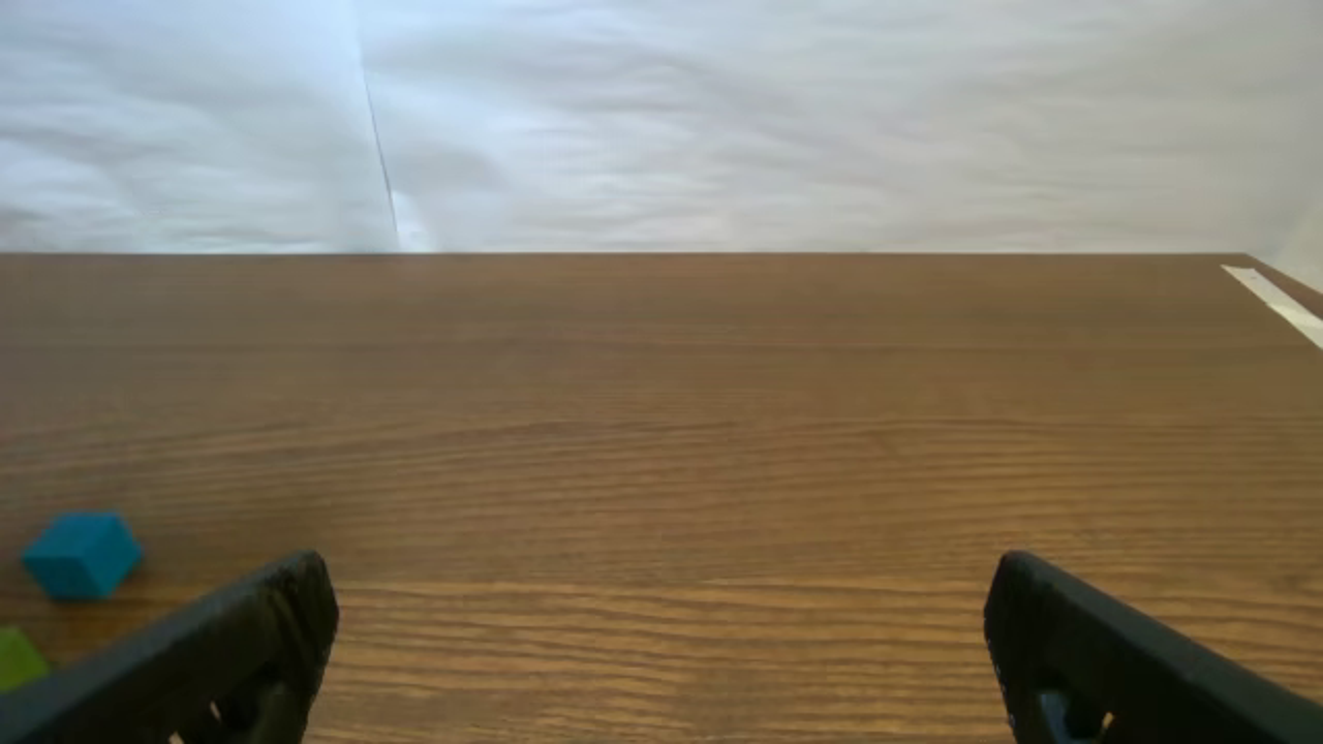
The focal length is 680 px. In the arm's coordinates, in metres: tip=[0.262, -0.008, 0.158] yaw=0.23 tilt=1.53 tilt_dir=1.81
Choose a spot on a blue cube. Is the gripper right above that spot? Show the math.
Blue cube: pixel (85, 554)
Where the gripper would land: below the picture
Offset right in the picture: about -0.254 m
Offset up in the picture: about 0.139 m
Picture right, in the arm's axes = (cos(yaw), sin(yaw)) = (cos(0.23), sin(0.23)) = (0.974, 0.228)
Picture up, in the arm's axes = (-sin(yaw), cos(yaw)) = (-0.228, 0.974)
Move = offset right * picture right + offset up * picture up = -0.254 * (0.974, 0.228) + 0.139 * (-0.228, 0.974) = (-0.279, 0.077) m
Target = tip + move = (0.262, -0.008) + (-0.279, 0.077) = (-0.017, 0.069) m
Length of the move = sqrt((-0.279)^2 + 0.077^2) = 0.289 m
Lined up (within 0.02 m)? 0.289 >= 0.02, so no
